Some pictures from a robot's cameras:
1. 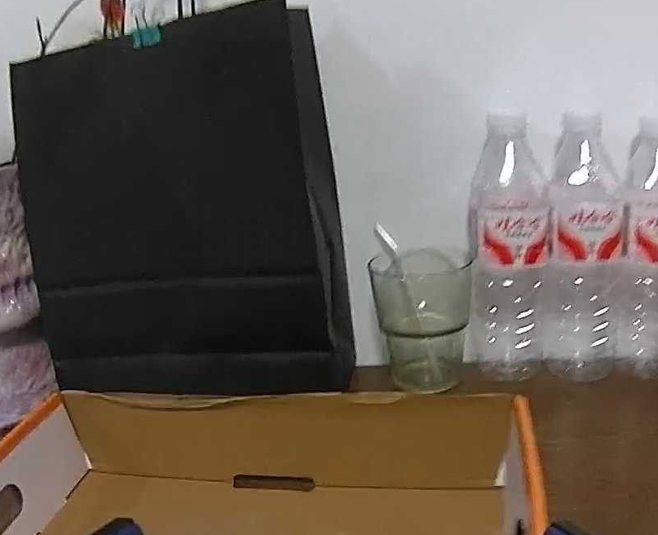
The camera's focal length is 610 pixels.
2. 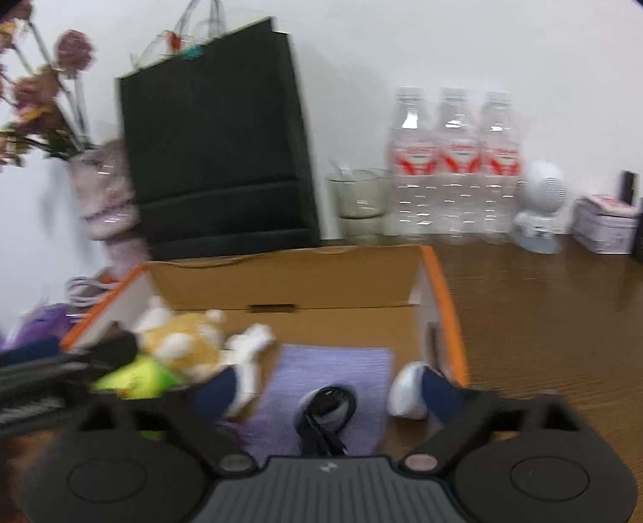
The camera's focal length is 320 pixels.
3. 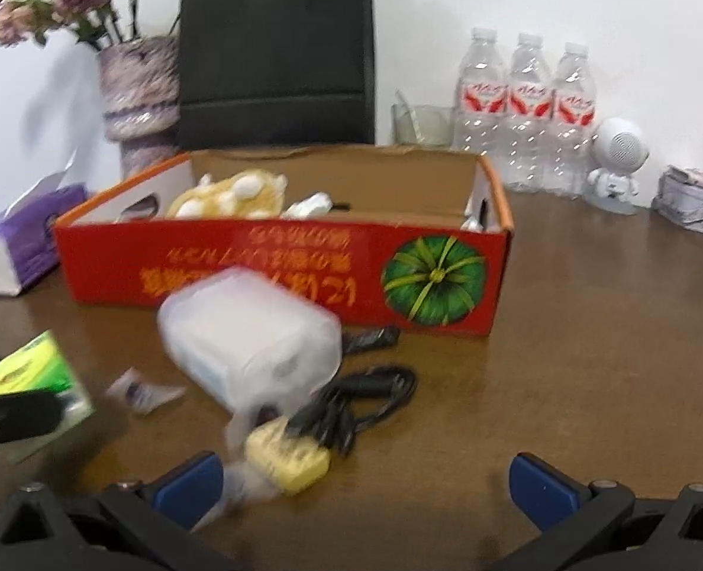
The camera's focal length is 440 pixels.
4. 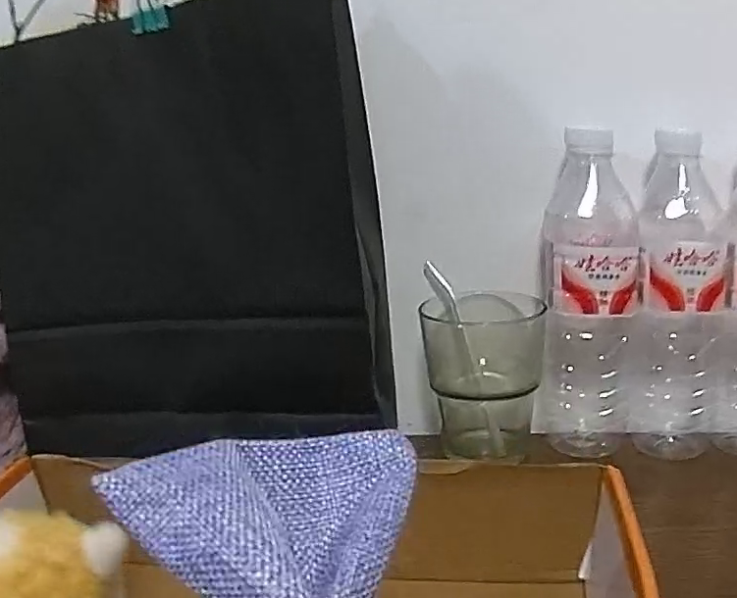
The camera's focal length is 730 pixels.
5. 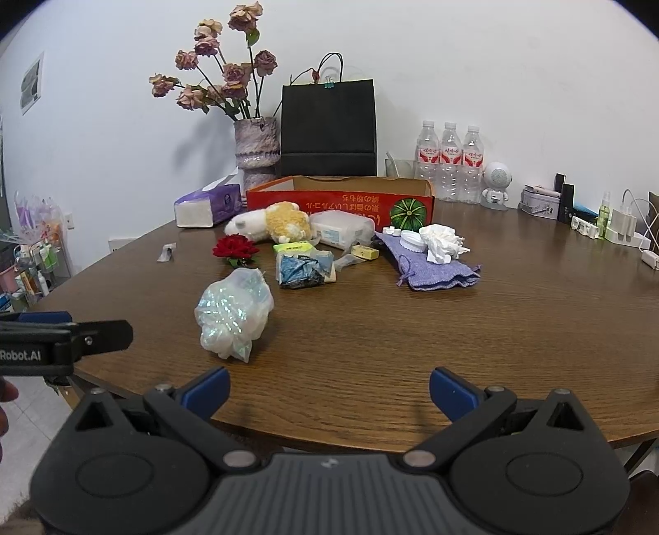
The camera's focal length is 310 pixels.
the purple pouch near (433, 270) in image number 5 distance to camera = 34 cm
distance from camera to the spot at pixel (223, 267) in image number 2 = 33 cm
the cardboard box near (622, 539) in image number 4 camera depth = 28 cm
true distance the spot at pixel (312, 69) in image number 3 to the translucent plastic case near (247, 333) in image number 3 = 40 cm
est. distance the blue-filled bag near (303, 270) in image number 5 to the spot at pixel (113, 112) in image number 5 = 131 cm
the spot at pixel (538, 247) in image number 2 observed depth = 39 cm
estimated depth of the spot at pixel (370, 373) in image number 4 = 43 cm
